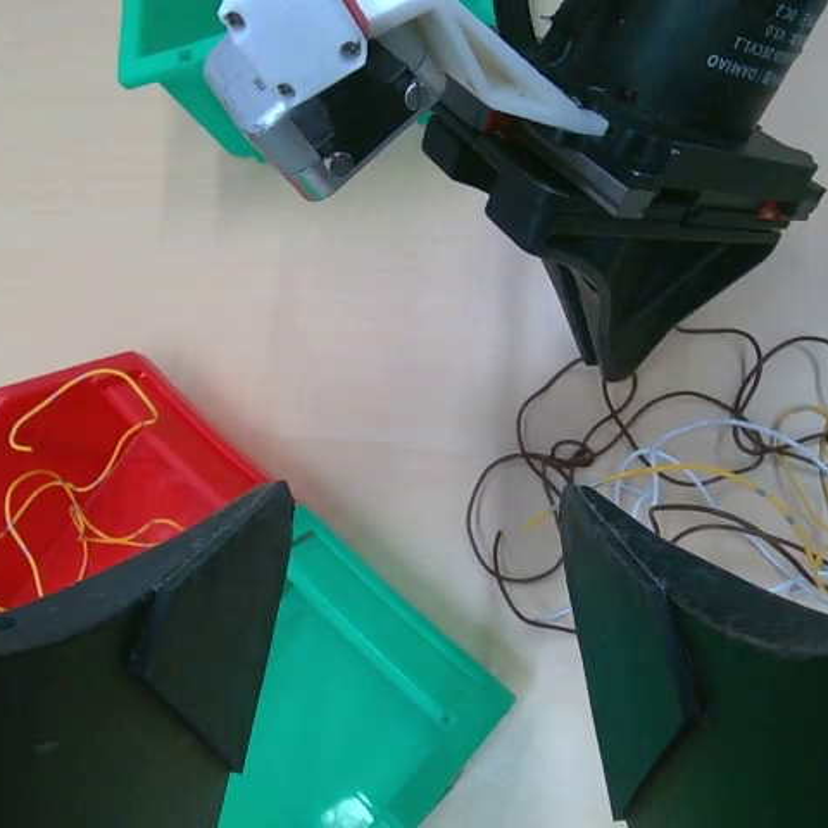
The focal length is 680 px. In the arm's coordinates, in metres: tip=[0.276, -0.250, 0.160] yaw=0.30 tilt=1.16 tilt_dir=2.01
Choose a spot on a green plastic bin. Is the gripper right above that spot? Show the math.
Green plastic bin: at (378, 708)
Going straight down, the gripper lands at: (542, 541)
Gap right in the picture ≈ -0.073 m
Gap up in the picture ≈ -0.069 m
Picture right, in the arm's axes = (cos(yaw), sin(yaw)) = (cos(0.30), sin(0.30)) = (0.955, 0.296)
Picture up, in the arm's axes = (-sin(yaw), cos(yaw)) = (-0.296, 0.955)
Move = gap right × picture right + gap up × picture up = -0.073 × (0.955, 0.296) + (-0.069) × (-0.296, 0.955) = (-0.049, -0.088) m
Goal = tip + move = (0.276, -0.250) + (-0.049, -0.088) = (0.227, -0.338) m
Distance to move = √((-0.049)² + (-0.088)²) = 0.101 m
Lined up (within 0.02 m)? 0.101 ≥ 0.02, so no
